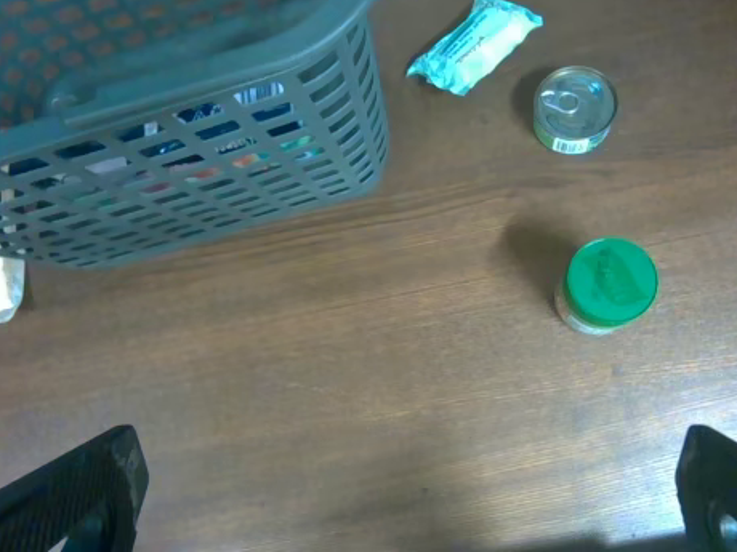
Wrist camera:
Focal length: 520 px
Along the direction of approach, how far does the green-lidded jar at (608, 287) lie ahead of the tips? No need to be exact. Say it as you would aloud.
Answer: Two hundred seventy-two millimetres.
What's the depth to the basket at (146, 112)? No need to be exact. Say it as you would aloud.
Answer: Two hundred forty-seven millimetres.
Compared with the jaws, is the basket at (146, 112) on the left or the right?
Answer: Left.
